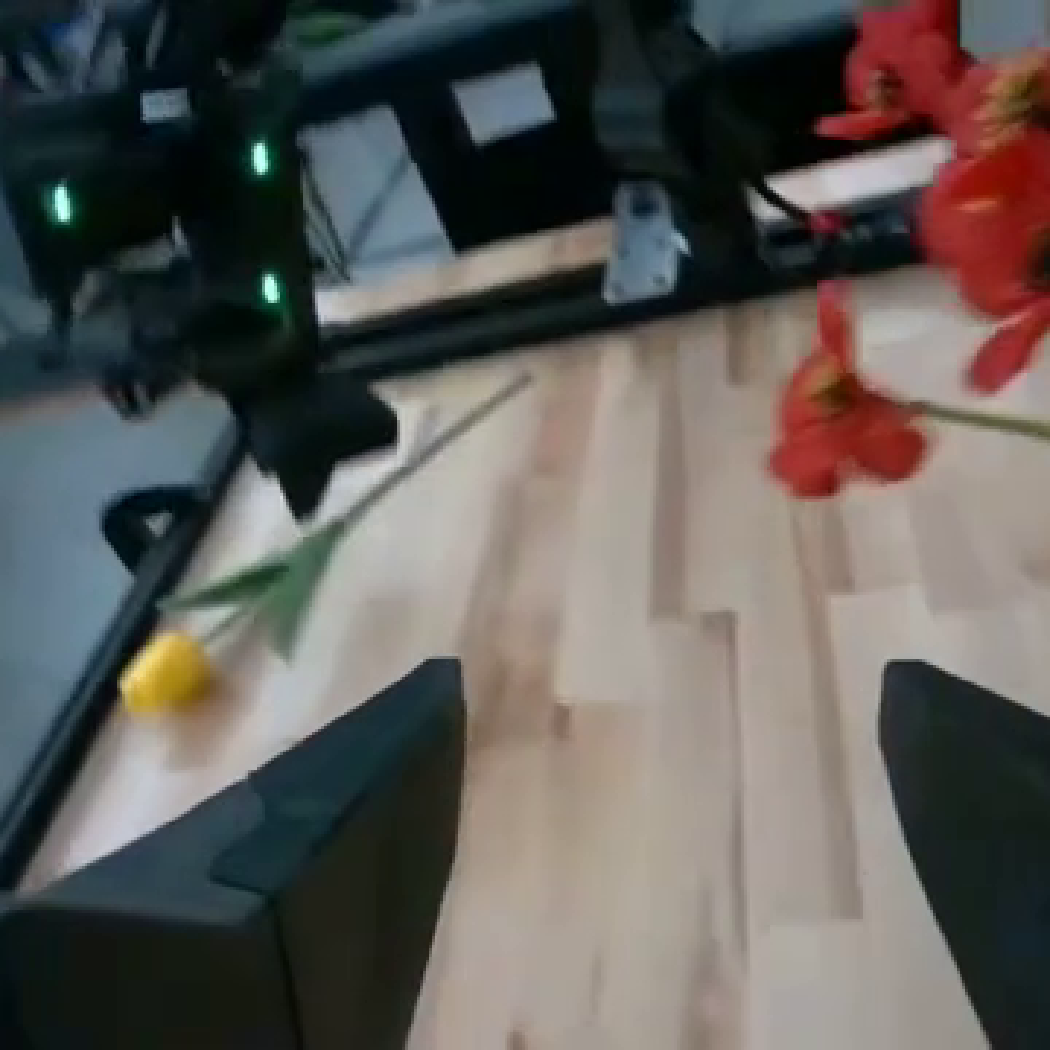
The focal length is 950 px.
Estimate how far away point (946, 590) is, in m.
0.429
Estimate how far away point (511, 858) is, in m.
0.395
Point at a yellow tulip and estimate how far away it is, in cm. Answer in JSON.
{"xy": [164, 681], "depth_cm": 50.7}
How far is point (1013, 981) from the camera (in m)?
0.080
